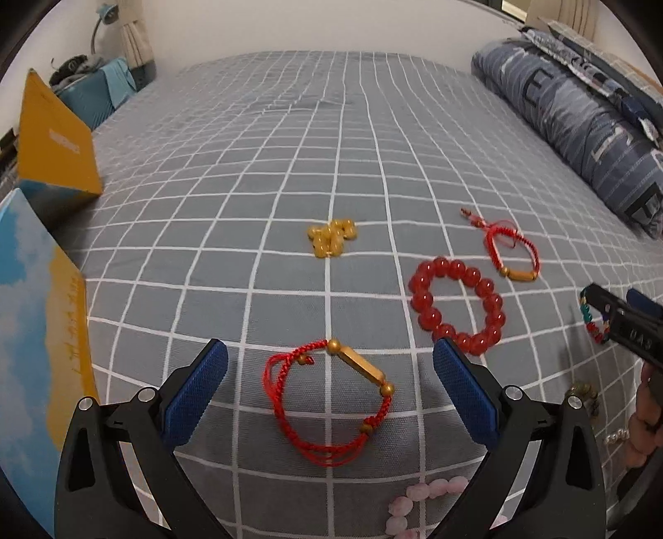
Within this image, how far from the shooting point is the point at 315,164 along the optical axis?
10.44 inches

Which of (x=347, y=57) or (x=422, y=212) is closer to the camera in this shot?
(x=422, y=212)

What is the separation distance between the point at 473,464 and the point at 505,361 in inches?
2.79

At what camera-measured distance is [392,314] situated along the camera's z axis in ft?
0.504

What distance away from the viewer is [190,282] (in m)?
0.161

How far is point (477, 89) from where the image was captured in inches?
24.43

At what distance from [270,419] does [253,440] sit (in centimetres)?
1.5

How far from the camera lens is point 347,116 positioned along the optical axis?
15.11 inches

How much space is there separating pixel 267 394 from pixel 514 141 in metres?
0.666

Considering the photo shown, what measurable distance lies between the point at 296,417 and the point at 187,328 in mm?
86

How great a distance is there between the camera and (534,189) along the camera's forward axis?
0.277m

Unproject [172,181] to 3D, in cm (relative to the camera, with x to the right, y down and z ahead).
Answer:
(-18.8, -10.9, 24.7)

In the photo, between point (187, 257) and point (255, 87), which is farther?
point (255, 87)

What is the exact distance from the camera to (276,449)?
106 mm

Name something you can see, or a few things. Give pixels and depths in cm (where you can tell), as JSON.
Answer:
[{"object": "open box", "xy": [42, 332]}, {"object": "pink bead bracelet", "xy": [419, 506]}, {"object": "bed", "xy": [290, 166], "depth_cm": 26.1}, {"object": "chunky red bead bracelet", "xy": [457, 306]}, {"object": "gold bar", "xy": [362, 365], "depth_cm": 12.7}]

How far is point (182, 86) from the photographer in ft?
1.920

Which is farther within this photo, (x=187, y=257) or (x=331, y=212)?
(x=331, y=212)

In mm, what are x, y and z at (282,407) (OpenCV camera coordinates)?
(-25, 70, 119)
